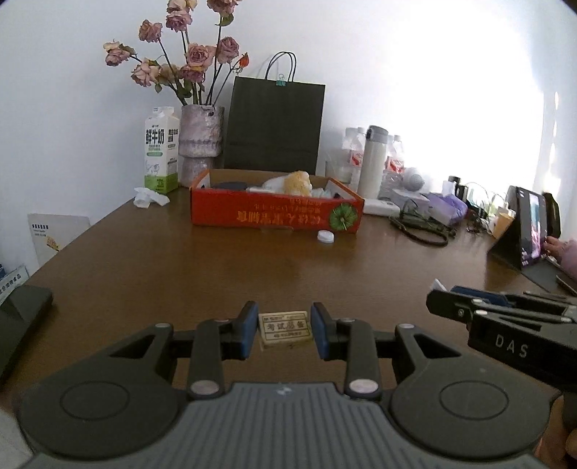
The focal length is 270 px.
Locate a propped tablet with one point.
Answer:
(526,231)

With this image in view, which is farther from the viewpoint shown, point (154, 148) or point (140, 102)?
point (140, 102)

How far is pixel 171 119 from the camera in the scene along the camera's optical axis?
0.62 m

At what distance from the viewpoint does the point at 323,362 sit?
0.23 m

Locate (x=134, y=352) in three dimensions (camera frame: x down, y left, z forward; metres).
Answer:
(0.040, 0.052, 0.075)

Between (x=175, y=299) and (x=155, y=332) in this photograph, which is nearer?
(x=155, y=332)

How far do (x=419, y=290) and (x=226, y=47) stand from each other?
66.5cm

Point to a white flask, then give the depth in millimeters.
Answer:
(374, 162), 708 millimeters

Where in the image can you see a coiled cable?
[421, 229]

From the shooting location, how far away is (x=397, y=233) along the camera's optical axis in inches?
22.65

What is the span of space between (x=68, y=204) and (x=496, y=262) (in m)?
1.43

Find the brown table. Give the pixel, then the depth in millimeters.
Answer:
(215, 260), 380 millimeters

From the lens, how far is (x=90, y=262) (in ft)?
1.06

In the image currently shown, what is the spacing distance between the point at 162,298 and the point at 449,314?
0.938 feet

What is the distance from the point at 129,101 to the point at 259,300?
0.84 meters

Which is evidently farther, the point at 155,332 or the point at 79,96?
the point at 79,96

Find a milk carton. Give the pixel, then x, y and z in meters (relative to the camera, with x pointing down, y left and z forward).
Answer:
(161, 151), at (-0.216, 0.326, 0.623)

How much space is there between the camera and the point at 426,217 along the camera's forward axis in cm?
70.2

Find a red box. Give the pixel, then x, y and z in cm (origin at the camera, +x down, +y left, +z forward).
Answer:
(275, 211), at (-4.2, 2.4, 49.1)

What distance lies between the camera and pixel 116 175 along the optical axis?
0.81 meters

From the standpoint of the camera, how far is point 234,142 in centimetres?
69.7

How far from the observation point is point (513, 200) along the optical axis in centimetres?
87.5

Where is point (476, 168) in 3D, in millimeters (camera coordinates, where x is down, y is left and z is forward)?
(-270, -749, 871)
